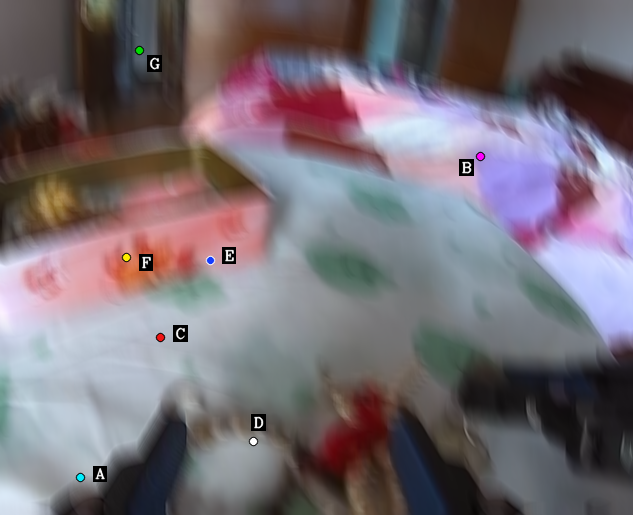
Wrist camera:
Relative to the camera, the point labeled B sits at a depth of 70.6 cm.
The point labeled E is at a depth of 26.7 cm.
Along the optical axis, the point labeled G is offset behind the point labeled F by 337.2 cm.
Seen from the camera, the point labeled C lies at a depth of 20.9 cm.
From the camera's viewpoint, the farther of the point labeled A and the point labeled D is the point labeled D.
